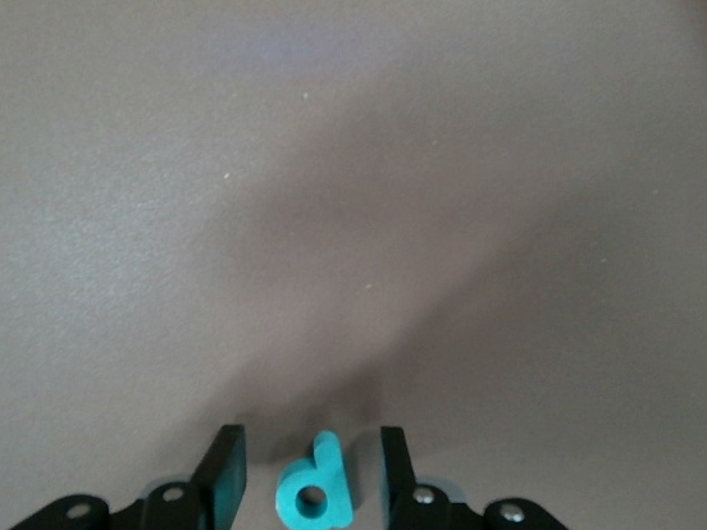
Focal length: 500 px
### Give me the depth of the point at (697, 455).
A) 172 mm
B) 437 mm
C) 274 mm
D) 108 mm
A)

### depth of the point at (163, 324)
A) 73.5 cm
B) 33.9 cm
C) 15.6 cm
C)

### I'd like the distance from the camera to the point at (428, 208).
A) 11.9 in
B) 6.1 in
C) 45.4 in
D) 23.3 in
B)

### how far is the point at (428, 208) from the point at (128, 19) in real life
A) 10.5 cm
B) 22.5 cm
A)

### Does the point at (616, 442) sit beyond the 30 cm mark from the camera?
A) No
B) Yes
A)

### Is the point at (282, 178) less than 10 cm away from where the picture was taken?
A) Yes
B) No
B)

